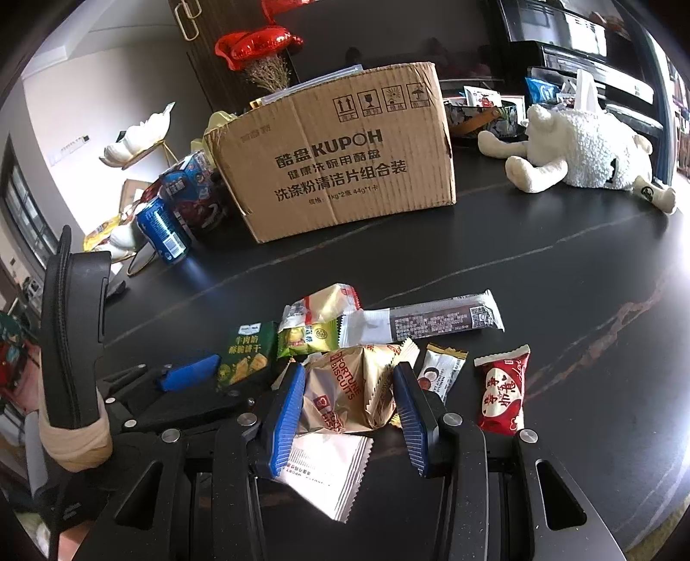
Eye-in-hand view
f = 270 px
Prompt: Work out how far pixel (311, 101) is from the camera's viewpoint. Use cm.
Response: Depth: 18.3 cm.

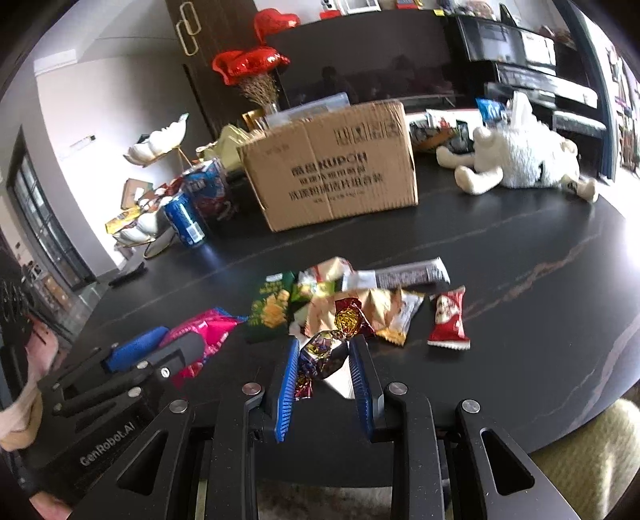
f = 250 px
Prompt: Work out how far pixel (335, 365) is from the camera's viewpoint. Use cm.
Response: Depth: 11.2 cm.

